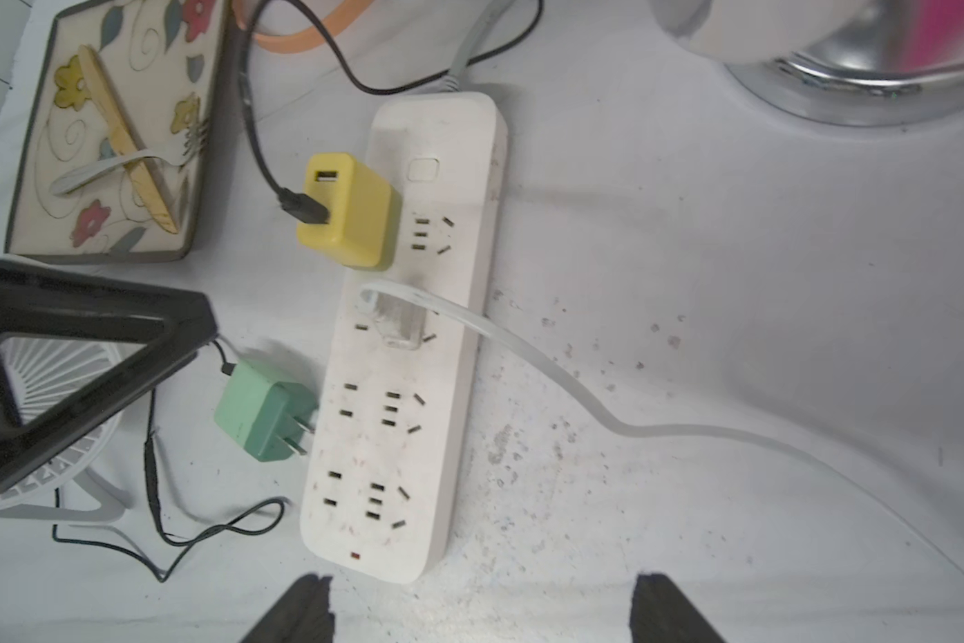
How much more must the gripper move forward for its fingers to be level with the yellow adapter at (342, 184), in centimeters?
14.4 cm
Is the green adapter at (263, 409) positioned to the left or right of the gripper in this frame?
left
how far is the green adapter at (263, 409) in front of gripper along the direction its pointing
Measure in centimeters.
14.8 cm
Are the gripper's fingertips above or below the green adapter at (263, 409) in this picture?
below
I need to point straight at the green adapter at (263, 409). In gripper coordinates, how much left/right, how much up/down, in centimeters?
12.6 cm left, 6.2 cm down
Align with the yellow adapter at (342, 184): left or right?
left
